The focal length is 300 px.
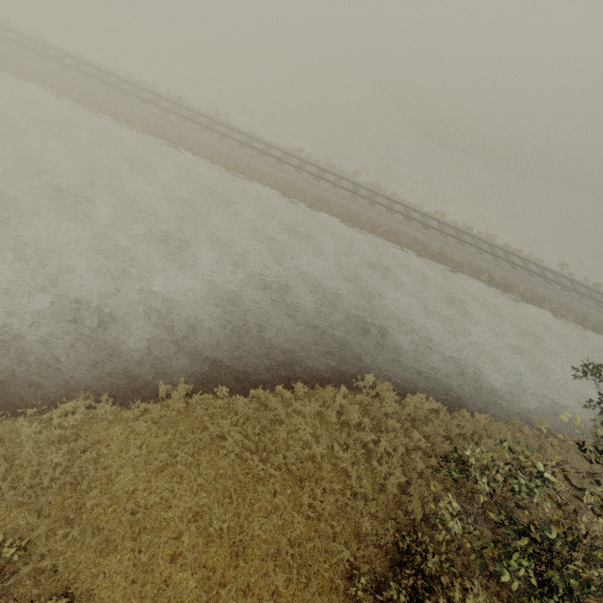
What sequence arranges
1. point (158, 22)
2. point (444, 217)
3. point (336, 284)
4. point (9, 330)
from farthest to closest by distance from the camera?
point (158, 22)
point (444, 217)
point (336, 284)
point (9, 330)

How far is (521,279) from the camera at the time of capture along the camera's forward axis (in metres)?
21.4

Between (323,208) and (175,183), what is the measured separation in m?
9.12

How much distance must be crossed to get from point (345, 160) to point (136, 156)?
17.6m

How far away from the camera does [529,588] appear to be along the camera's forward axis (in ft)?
18.7

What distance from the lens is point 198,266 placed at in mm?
13500

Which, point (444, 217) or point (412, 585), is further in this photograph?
point (444, 217)

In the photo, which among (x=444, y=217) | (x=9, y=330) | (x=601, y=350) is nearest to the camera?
(x=9, y=330)

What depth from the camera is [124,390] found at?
9062mm

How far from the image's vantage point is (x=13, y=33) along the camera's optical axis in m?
21.3

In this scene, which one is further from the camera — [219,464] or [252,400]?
[252,400]

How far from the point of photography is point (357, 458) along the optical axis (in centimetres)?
980

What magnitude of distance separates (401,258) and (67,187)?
60.8 feet

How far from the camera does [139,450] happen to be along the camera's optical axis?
8.16m

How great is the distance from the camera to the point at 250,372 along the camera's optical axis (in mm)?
10734

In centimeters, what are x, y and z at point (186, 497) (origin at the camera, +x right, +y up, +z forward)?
(-281, -479, 735)

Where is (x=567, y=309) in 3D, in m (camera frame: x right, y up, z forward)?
(18.58, -0.56, 21.05)

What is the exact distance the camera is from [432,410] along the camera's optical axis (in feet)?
39.8

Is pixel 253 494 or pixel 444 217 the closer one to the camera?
pixel 253 494

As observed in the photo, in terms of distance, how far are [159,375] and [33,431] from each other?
10.4 feet

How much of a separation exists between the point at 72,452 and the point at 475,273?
74.4ft
